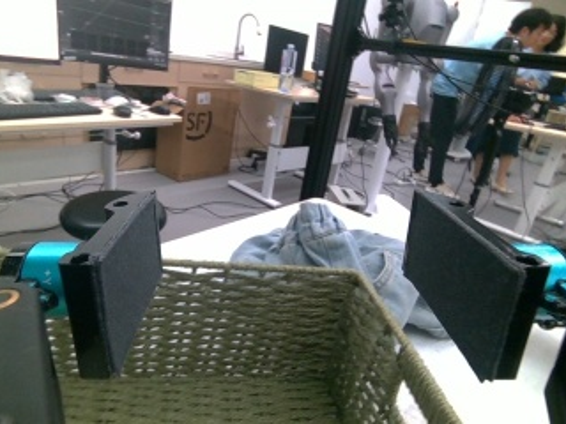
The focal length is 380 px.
Question: What's the depth to the shorts at (335,242)? Give it in metres.
Answer: Roughly 0.36 m

Question: The surface at (198,29) or the surface at (23,149): which one is nearer the camera?
Answer: The surface at (23,149)

Question: does the surface at (377,55) exceed 1 m in distance from the camera
Answer: Yes

Question: Is the surface at (0,188) or the surface at (508,99) the nearer one?
Answer: The surface at (508,99)

Question: How far from the surface at (519,198) is the shorts at (335,242)? Give it in metres.
Answer: Roughly 3.70 m

Question: Please verify whether the lens is less than 0.24 m from the surface at (204,368).
Answer: No

Question: What's the distance from my viewpoint to the surface at (519,198)? Give it in metres.
Answer: Roughly 3.48 m

